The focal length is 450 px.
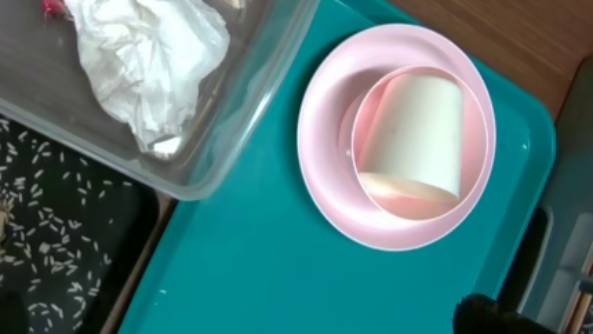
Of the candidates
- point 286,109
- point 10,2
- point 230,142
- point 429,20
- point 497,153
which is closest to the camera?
point 230,142

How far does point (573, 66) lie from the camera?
1.561 feet

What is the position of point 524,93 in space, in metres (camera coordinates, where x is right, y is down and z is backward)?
(0.207, -0.068, -0.434)

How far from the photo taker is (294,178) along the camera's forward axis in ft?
1.222

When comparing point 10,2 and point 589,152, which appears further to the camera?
point 589,152

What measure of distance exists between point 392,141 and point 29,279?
0.919ft

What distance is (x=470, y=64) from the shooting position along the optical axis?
407 mm

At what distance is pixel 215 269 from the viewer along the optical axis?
35.3 cm

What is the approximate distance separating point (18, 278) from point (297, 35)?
10.10 inches

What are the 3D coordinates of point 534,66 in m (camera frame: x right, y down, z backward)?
(0.228, -0.097, -0.458)

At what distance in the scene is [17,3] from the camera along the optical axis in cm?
28.6

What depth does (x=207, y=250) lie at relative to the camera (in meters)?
0.350

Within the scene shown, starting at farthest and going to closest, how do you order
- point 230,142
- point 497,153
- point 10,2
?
point 497,153, point 10,2, point 230,142

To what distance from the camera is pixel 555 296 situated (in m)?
0.407

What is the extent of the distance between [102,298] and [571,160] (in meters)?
0.426

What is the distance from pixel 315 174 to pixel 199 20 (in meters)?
0.149

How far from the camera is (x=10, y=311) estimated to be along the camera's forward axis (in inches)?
3.28

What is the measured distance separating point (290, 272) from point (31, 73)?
251 millimetres

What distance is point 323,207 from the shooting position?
36.9 cm

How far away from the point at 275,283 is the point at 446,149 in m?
0.169

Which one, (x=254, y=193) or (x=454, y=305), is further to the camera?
(x=454, y=305)

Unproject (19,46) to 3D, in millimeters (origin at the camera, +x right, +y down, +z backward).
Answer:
(-193, -84, -289)
